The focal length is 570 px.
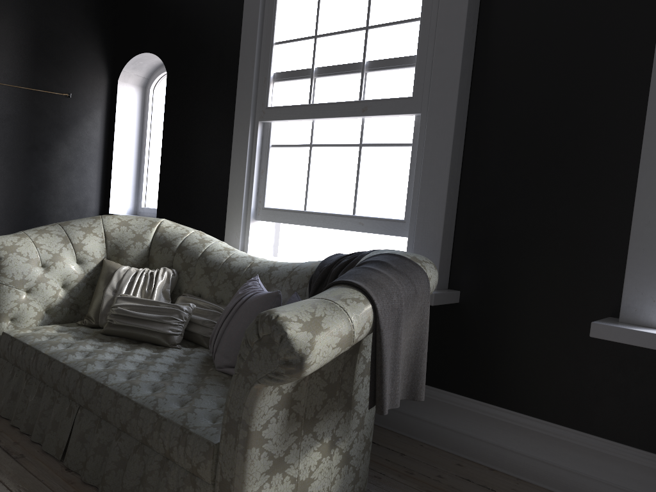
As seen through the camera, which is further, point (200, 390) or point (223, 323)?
point (223, 323)

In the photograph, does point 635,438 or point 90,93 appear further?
point 90,93

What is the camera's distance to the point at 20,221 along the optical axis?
5136 mm

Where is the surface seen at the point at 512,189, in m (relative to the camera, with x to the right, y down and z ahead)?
(0.99, -0.36, 3.03)

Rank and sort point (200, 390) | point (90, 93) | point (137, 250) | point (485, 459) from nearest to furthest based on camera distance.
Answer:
point (200, 390)
point (485, 459)
point (137, 250)
point (90, 93)

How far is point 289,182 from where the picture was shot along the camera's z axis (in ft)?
13.3

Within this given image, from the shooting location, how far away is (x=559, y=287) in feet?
9.42

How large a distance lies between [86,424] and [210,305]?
99 centimetres

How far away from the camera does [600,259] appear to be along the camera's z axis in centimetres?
275

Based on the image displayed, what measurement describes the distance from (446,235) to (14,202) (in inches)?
156

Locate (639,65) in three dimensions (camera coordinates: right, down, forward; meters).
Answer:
(1.45, -0.90, 2.65)

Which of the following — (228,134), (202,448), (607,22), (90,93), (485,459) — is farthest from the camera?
(90,93)

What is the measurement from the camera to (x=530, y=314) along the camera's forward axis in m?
2.96

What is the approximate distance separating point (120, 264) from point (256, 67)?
1712 millimetres

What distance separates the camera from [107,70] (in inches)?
220

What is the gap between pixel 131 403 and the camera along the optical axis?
2.38m

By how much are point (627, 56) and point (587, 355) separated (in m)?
1.44

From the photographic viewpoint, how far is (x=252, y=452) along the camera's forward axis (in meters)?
1.91

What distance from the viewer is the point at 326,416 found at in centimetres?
217

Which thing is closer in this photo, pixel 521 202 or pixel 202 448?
pixel 202 448

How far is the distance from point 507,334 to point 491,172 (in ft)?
2.88

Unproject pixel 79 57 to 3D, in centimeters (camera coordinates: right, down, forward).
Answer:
(-235, -189, 536)

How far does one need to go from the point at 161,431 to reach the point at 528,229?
2038 millimetres
